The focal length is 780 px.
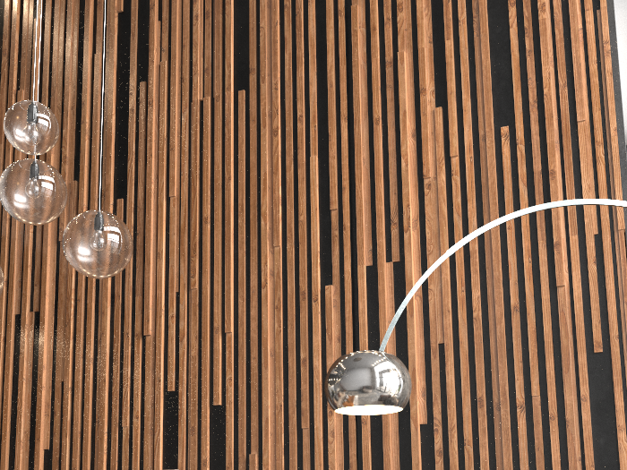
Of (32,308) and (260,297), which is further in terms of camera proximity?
(32,308)

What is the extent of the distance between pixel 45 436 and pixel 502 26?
12.8ft

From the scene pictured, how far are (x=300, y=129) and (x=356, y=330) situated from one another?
1.38 m

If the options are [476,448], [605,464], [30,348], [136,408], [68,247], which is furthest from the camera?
[30,348]

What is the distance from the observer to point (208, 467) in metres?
4.70

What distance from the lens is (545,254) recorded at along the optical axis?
4.35m

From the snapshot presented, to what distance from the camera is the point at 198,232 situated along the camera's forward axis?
529cm

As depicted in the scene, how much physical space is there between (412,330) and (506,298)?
557 mm

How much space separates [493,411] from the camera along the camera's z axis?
418 cm

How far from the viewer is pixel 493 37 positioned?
4945 millimetres

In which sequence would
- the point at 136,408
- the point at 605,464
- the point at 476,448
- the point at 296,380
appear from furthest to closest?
the point at 136,408 > the point at 296,380 > the point at 476,448 > the point at 605,464

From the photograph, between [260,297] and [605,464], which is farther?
[260,297]

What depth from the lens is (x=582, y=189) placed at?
4403mm

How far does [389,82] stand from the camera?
5101mm

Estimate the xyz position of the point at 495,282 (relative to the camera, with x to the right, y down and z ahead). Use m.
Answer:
(1.02, 0.26, 4.40)

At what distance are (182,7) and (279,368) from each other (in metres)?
2.72

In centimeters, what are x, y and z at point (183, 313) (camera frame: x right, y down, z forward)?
(-84, 51, 513)

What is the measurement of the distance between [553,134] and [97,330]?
316 cm

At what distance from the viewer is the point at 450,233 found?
15.2ft

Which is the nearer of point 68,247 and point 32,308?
point 68,247

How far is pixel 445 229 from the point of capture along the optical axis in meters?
4.62

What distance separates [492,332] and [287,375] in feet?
4.15

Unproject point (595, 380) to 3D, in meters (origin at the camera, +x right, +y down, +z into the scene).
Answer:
(1.49, 0.76, 4.03)
